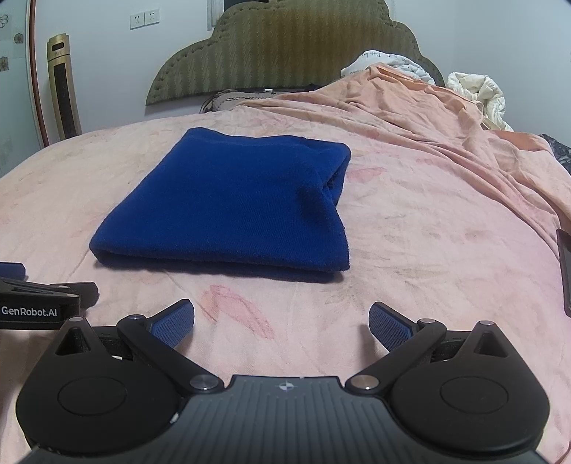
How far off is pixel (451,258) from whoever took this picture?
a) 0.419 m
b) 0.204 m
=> b) 0.204 m
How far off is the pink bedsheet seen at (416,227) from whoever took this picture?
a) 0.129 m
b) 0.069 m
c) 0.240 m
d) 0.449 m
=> c) 0.240 m
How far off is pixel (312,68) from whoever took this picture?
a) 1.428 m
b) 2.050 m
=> a) 1.428 m
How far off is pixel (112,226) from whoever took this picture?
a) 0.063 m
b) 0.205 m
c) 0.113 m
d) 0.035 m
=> b) 0.205 m
